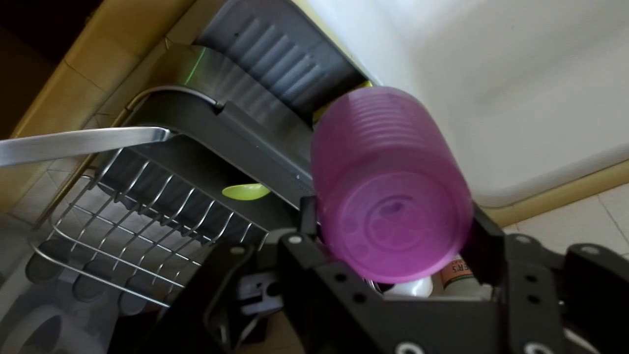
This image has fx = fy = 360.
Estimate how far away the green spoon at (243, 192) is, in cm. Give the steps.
Physical span ≈ 3.8 cm
Edge pixels: (223, 195), (269, 189)
Span in the image = √((269 - 223)² + (195 - 189)²) = 46 px
Depth = focal length × physical span / span in the image = 360 × 3.8 / 46 = 29.7 cm
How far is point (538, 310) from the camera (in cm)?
8.2
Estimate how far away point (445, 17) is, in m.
0.51
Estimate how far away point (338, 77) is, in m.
0.34
